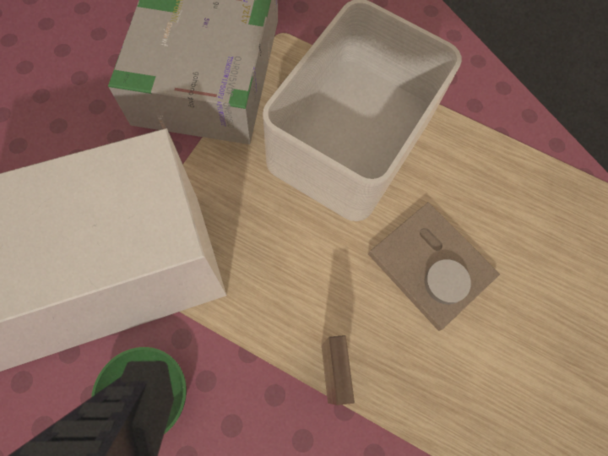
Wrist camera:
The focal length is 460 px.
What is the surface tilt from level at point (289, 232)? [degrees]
0
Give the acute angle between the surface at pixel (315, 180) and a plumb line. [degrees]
0
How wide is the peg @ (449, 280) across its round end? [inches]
1.1
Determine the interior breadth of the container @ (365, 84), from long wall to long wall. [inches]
3.2
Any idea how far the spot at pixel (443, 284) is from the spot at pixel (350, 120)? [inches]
5.5
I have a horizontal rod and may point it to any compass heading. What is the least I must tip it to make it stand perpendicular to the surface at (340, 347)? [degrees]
90
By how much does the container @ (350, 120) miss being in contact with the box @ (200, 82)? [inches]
0.6
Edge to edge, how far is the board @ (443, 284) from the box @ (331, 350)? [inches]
2.3
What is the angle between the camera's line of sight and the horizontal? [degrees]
70
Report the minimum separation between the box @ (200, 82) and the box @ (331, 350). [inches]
6.0
